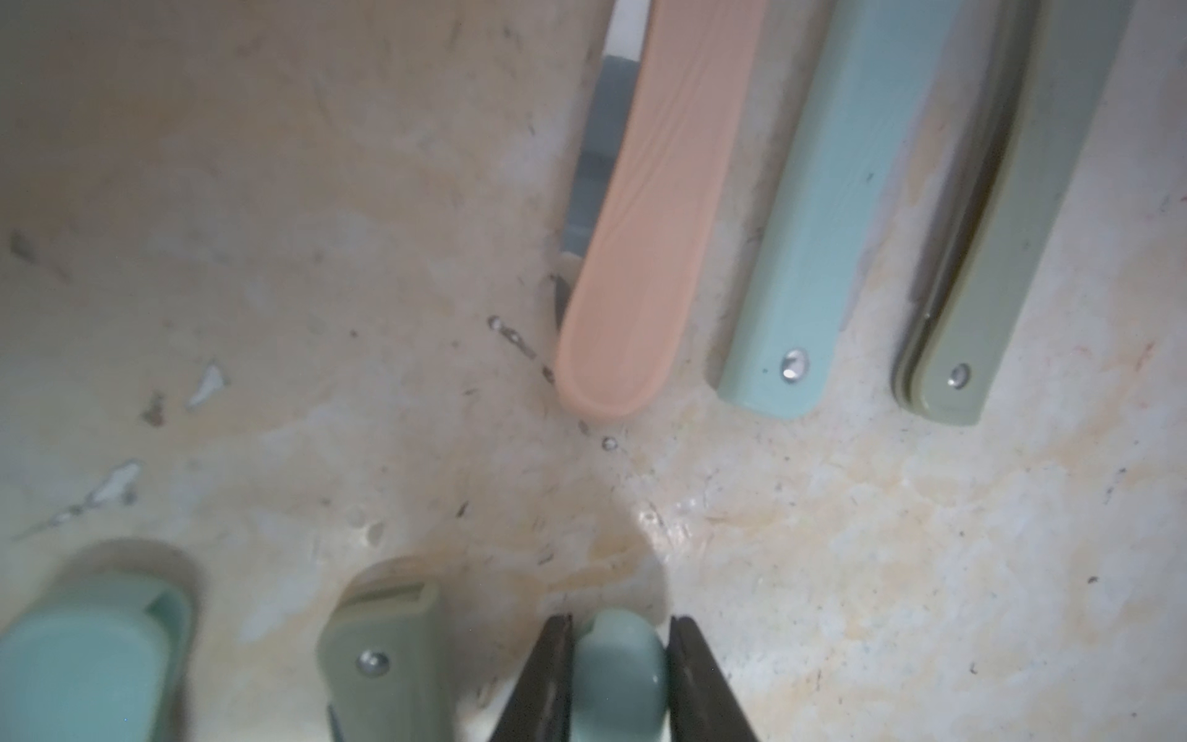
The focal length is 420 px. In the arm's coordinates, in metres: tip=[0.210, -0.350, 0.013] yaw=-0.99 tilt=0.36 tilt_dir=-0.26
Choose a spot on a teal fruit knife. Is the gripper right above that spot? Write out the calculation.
Teal fruit knife: pixel (616, 680)
Going straight down, the gripper lands at: (603, 621)
Error right in the picture ~ -0.002 m
Error up in the picture ~ 0.002 m
Picture right, in the arm's axes = (cos(yaw), sin(yaw)) = (cos(-0.99), sin(-0.99)) = (0.549, -0.836)
Picture up, in the arm's axes = (-sin(yaw), cos(yaw)) = (0.836, 0.549)
Move = error right * picture right + error up * picture up = -0.002 * (0.549, -0.836) + 0.002 * (0.836, 0.549) = (0.001, 0.003) m
Target = tip + move = (0.210, -0.350) + (0.001, 0.003) = (0.211, -0.347) m
Length of the move = sqrt(0.001**2 + 0.003**2) = 0.003 m
Lined up (within 0.02 m)? 0.003 < 0.02, so yes
